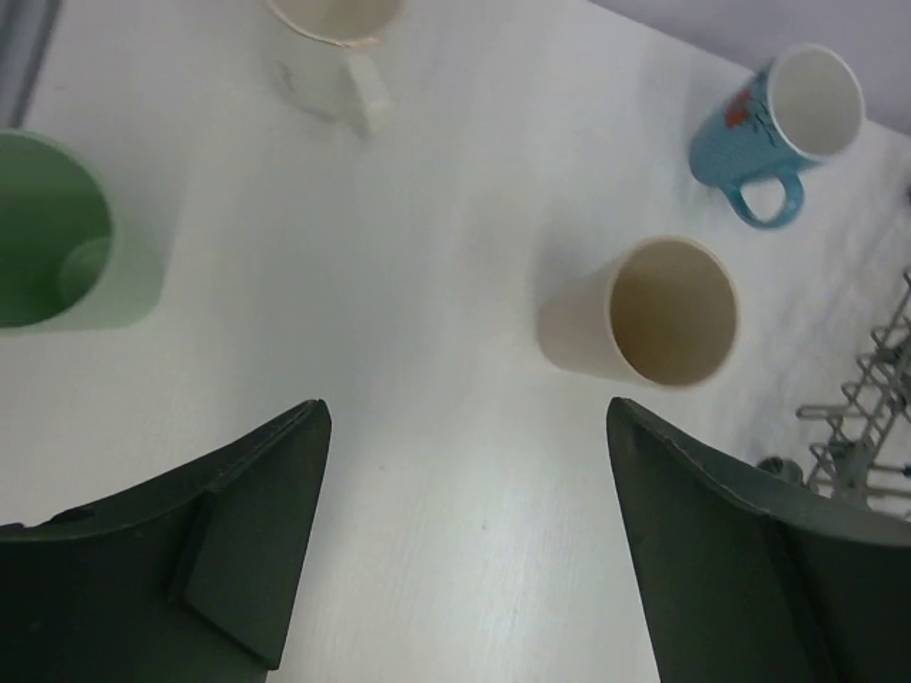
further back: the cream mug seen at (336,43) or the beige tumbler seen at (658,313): beige tumbler
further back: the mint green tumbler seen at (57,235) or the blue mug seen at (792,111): blue mug
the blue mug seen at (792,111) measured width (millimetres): 75
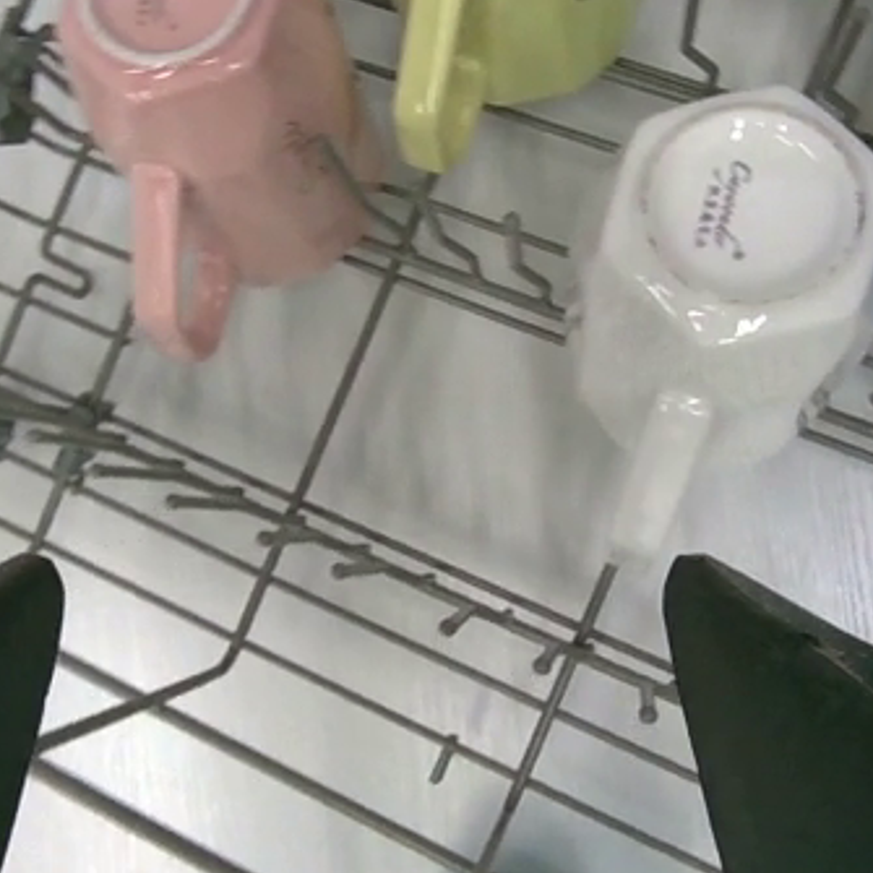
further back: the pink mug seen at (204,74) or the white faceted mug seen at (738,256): pink mug
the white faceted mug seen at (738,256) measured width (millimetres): 97
